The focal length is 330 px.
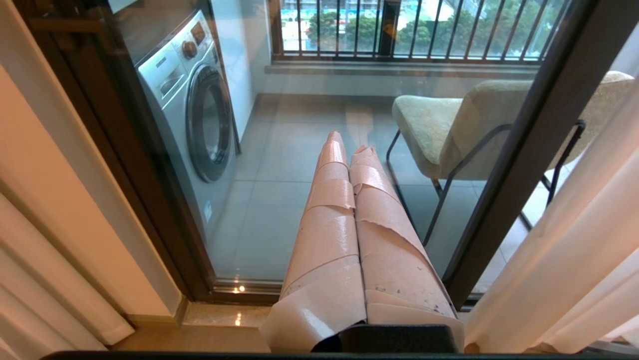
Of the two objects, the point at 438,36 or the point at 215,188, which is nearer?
the point at 438,36

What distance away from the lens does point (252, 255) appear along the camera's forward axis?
44.77 inches

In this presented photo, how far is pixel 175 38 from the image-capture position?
61.5 centimetres

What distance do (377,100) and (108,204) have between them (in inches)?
27.57

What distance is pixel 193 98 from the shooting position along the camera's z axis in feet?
2.314

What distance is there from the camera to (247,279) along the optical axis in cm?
124.5

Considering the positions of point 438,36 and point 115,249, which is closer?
point 438,36

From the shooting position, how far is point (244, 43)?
628mm

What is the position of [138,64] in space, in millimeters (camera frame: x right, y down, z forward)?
(-367, -248, 640)

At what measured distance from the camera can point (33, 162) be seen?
0.663 metres

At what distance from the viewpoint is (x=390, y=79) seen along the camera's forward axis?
688 millimetres

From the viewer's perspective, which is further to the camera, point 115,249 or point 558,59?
point 115,249

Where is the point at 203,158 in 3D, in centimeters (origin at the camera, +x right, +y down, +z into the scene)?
(-30.0, -7.3, 82.8)

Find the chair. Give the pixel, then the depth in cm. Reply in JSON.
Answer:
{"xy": [449, 120], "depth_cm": 75.1}

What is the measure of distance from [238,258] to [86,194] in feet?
1.775

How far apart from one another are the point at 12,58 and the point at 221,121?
0.372m

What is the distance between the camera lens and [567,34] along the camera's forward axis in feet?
1.807

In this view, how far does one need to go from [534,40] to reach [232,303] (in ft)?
4.101
